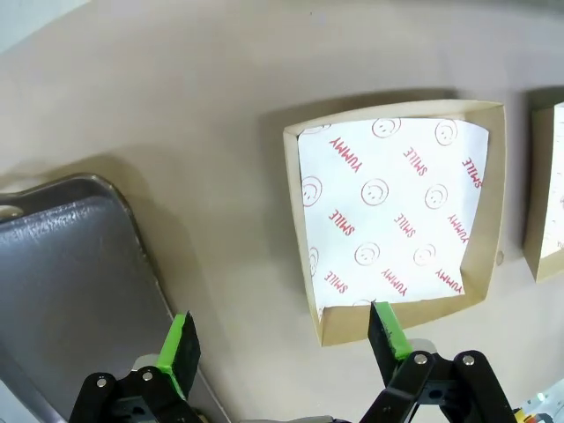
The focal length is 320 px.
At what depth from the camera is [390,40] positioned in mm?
158

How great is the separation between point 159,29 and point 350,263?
18.9 cm

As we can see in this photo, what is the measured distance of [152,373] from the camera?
3.52 inches

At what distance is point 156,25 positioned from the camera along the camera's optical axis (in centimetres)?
14.9

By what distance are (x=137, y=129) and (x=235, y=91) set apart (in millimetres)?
62

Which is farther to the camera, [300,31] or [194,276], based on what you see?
[194,276]

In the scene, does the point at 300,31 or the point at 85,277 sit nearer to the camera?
the point at 300,31

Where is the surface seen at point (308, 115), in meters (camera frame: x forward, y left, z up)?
(0.174, -0.016, 0.057)

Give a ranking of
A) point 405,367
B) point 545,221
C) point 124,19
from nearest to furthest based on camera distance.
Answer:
point 405,367
point 124,19
point 545,221

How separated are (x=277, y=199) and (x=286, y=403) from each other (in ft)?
0.663

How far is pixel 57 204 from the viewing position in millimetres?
177

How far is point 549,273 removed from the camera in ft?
0.661

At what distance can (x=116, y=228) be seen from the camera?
0.190 metres

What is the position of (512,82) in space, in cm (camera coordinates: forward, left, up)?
(16.7, -16.2, 9.3)

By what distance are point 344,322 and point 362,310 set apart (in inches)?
0.70

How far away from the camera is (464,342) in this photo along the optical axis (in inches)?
10.00

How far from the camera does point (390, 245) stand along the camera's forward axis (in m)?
0.207

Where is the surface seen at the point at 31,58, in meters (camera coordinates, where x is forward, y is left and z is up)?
(0.145, 0.166, 0.104)

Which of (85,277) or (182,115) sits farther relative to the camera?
(85,277)

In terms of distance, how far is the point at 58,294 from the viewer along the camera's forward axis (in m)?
0.207

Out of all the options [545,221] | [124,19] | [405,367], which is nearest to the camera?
[405,367]

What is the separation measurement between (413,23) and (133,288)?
0.832 ft

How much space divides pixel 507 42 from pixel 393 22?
91 millimetres
